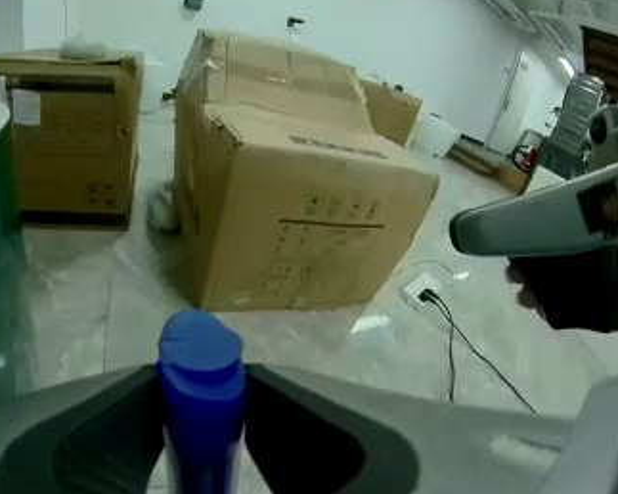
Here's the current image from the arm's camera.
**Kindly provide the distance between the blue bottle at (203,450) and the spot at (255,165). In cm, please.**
45

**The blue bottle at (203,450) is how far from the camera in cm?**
8

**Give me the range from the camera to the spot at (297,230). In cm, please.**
61

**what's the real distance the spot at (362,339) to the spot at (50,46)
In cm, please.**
219

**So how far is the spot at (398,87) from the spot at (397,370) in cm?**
301

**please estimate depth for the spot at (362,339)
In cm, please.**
82

